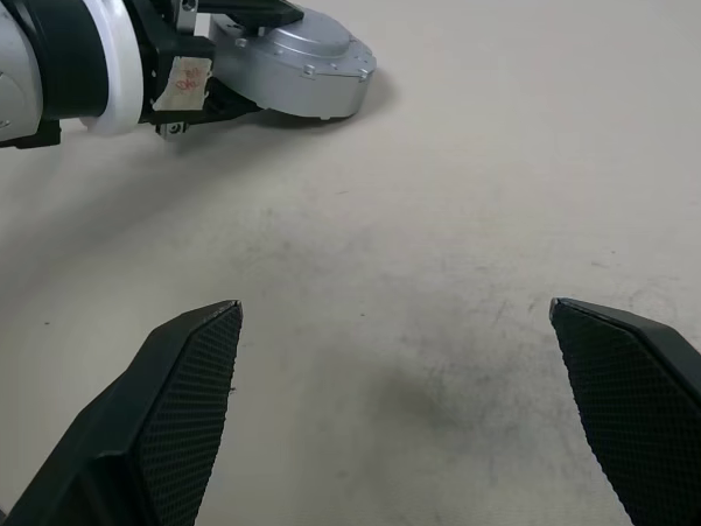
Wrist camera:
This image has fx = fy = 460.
Out of the point at (583, 385) and the point at (55, 133), the one further from the camera is the point at (55, 133).
Depth-wise, of the point at (351, 67) and the point at (152, 440), the nearer is the point at (152, 440).
The 3D distance between the point at (204, 181) and the point at (55, 133) comes to 6.6cm.
